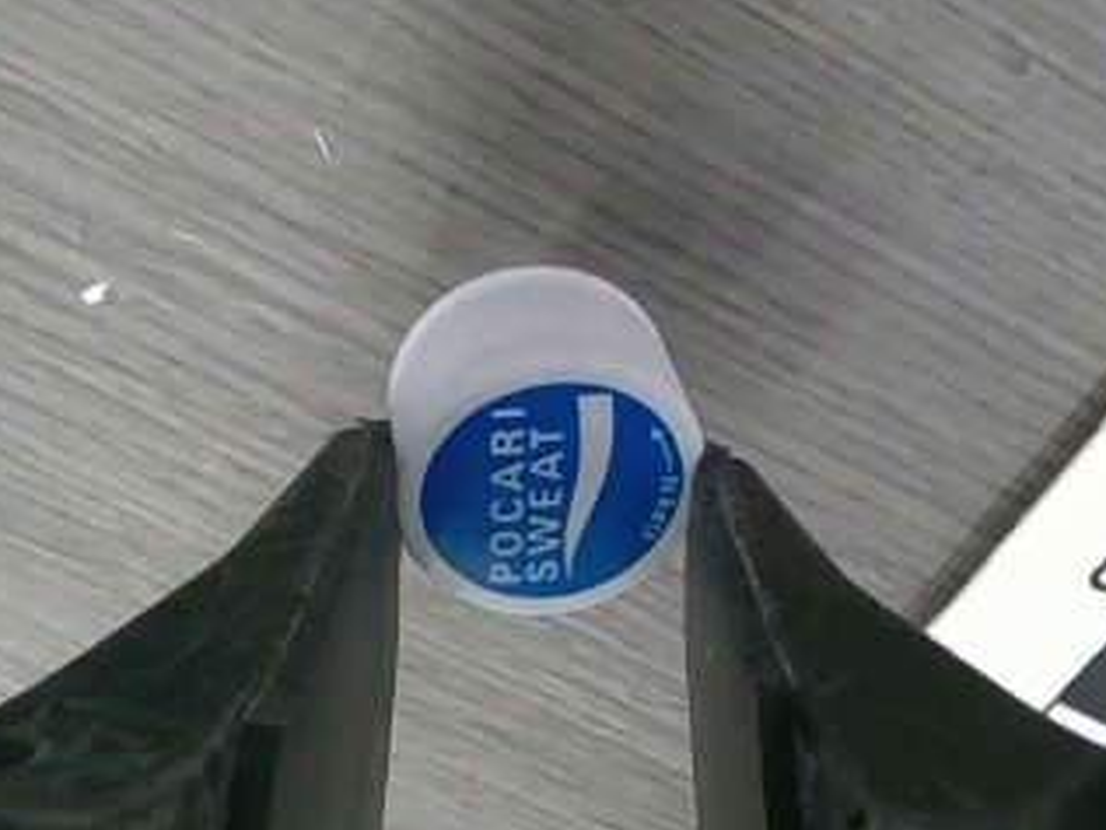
How much jaw opening does the white bottle cap require, in cm? -> 2.7 cm
